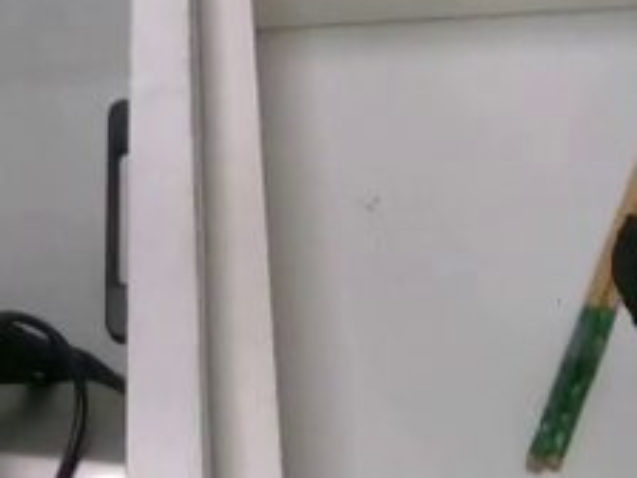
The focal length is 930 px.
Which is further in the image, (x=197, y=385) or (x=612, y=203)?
(x=612, y=203)

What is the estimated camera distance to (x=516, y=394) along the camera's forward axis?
410mm

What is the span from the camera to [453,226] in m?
0.45

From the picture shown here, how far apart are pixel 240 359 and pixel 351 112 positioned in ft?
0.78

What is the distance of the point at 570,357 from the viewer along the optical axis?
0.41 metres

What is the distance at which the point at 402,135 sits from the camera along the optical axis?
466mm

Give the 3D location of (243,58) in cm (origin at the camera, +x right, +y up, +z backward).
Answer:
(-2.5, 5.9, -30.5)

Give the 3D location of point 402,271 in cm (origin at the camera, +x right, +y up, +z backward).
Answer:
(3.7, -1.6, -43.5)

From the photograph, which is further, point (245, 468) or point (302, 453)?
point (302, 453)

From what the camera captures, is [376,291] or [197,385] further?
[376,291]

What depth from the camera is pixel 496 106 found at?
1.571ft

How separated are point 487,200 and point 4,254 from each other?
50.3cm

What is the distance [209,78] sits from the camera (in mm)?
296

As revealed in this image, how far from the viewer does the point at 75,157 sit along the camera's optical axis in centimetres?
84.9

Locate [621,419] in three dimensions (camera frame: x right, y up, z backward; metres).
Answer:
(0.126, -0.076, -0.405)

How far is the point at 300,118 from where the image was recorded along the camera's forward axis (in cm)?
46.5

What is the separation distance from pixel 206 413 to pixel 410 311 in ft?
0.71

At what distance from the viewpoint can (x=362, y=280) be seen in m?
0.43

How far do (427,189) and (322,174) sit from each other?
5.1cm

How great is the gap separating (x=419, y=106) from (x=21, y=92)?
540 mm

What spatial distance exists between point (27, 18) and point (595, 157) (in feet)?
2.16
